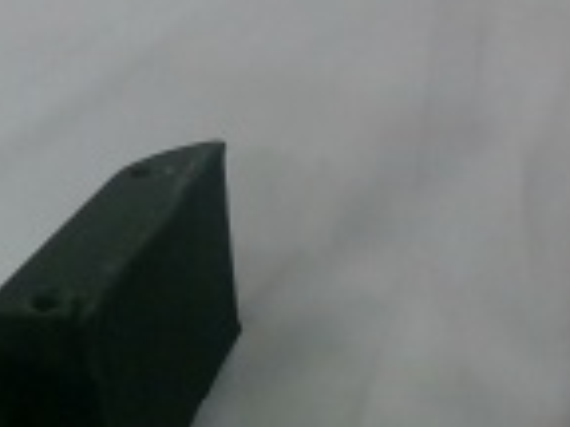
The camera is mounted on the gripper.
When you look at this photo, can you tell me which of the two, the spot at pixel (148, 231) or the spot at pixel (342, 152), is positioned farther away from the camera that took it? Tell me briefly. The spot at pixel (342, 152) is the more distant one.
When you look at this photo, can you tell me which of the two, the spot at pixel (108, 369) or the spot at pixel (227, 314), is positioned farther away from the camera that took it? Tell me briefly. The spot at pixel (227, 314) is the more distant one.
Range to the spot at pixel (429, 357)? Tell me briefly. 10.5 centimetres from the camera.
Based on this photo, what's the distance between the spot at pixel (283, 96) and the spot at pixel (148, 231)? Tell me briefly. Straight line: 5.2 centimetres.
